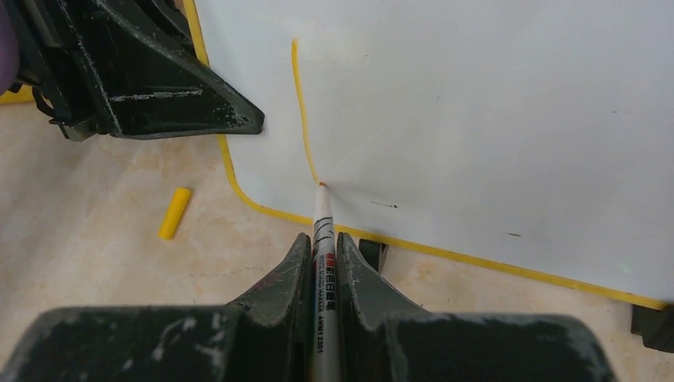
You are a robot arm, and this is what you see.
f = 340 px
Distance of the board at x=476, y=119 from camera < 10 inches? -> Yes
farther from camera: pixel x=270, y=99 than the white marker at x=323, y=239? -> Yes
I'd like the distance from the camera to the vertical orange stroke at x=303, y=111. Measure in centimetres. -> 17.9
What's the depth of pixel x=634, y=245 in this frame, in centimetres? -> 15.8
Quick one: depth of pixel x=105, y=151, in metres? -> 0.310
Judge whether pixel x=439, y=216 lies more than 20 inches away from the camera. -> No
